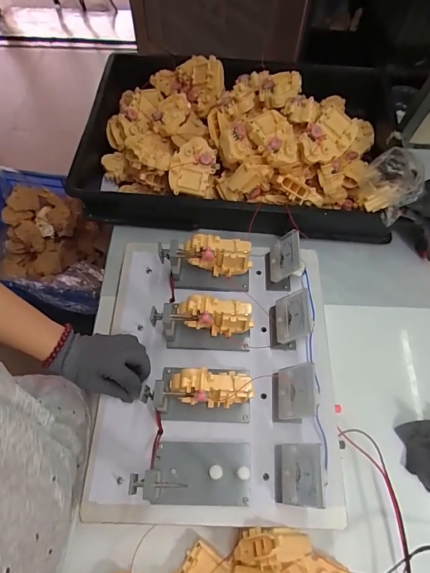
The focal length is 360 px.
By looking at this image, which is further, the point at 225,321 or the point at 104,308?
the point at 104,308

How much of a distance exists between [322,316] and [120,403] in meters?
0.36

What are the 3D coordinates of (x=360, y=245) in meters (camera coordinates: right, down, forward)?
(0.282, -0.080, 0.697)

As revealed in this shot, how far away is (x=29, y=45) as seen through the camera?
7.153ft

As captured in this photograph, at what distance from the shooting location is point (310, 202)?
635 millimetres

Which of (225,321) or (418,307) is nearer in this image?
(225,321)

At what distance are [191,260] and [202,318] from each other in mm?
103

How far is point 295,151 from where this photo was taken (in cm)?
60.3

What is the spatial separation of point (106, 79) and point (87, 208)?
0.29 meters

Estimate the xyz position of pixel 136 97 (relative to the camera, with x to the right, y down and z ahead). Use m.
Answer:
(-0.156, -0.375, 0.728)

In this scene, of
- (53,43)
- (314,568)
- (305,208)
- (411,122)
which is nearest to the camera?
(314,568)

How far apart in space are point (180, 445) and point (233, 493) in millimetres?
86

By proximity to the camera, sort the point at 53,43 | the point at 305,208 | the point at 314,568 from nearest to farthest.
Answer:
the point at 314,568 < the point at 305,208 < the point at 53,43

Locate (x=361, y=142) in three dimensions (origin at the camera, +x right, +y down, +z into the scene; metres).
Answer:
(0.312, -0.305, 0.770)

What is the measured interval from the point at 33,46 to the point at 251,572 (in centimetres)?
276.6

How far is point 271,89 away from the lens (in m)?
0.64

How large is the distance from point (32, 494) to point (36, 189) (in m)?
1.10

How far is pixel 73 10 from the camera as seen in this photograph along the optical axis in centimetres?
229.2

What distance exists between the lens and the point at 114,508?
0.43 m

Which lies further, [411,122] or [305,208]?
[411,122]

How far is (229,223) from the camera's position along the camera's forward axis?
0.69 meters

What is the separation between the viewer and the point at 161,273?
1.882 feet

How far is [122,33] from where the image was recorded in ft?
7.58
